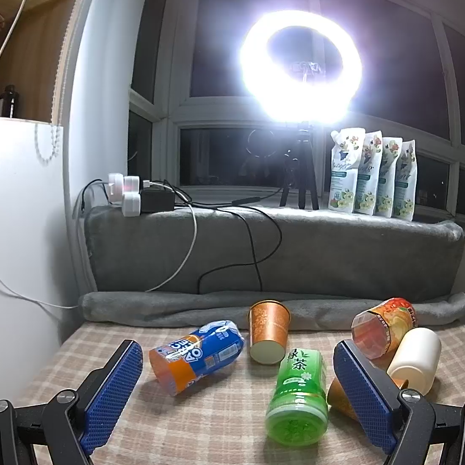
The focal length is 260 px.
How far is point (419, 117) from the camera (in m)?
0.994
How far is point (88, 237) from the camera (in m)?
0.457
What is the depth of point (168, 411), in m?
0.280
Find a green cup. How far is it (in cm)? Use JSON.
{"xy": [298, 396], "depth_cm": 23.5}
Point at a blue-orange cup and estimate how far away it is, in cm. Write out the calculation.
Location: (197, 362)
Endpoints: (188, 335), (208, 375)
Apparent size = sqrt((208 - 188)^2 + (375 - 335)^2) = 45 px
Real size ≈ 5.8 cm
Depth = focal length * real size / apparent size = 260 * 5.8 / 45 = 33.5 cm
